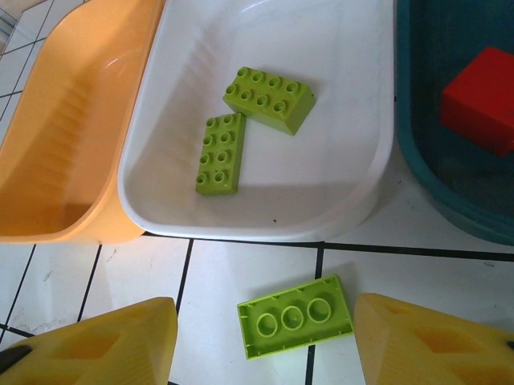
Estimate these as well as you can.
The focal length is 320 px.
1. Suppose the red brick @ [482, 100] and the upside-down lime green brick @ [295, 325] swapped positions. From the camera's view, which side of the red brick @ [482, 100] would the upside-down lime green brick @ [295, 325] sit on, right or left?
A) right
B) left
A
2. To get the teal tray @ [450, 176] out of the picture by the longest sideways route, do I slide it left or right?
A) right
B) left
B
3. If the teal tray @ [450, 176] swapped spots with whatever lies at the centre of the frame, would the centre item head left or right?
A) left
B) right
B
